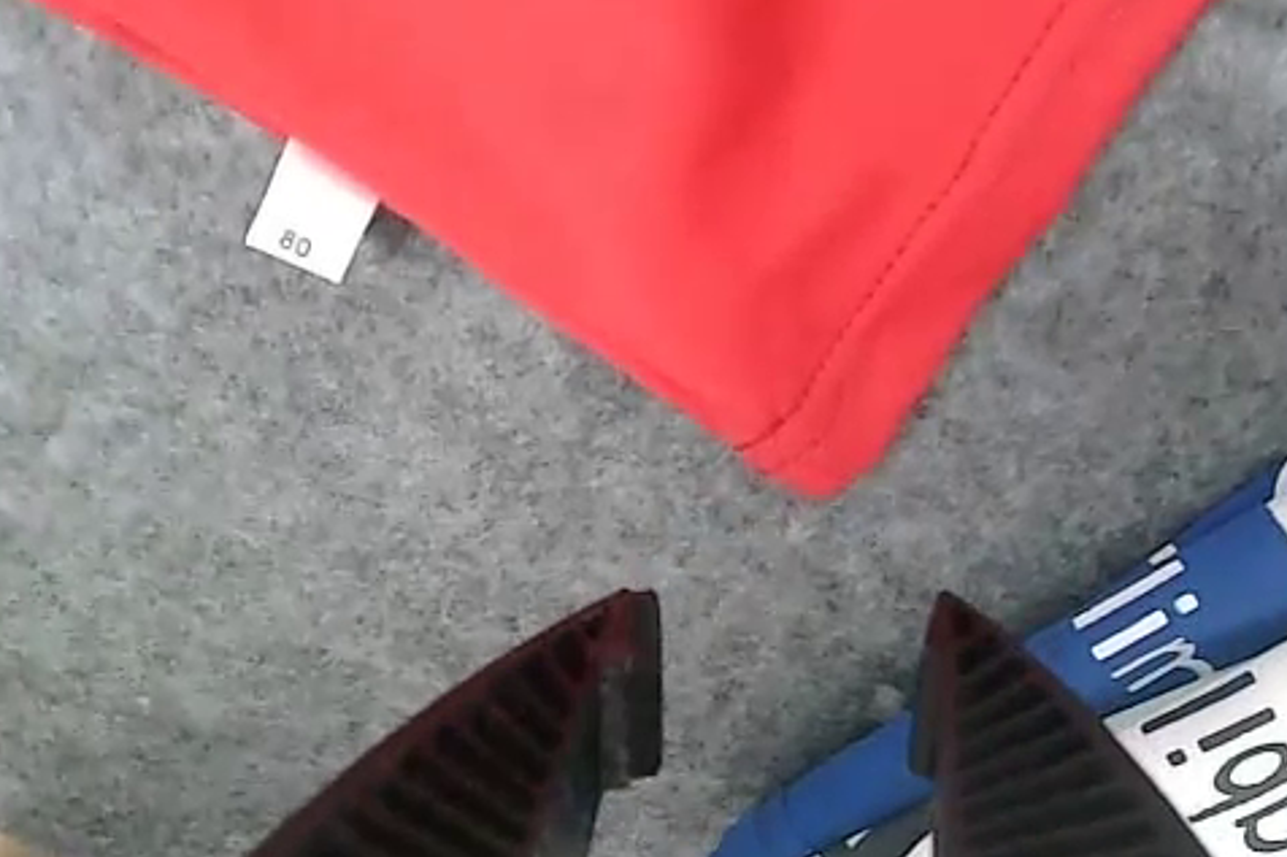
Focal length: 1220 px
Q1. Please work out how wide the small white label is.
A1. Roughly 1.5 cm.

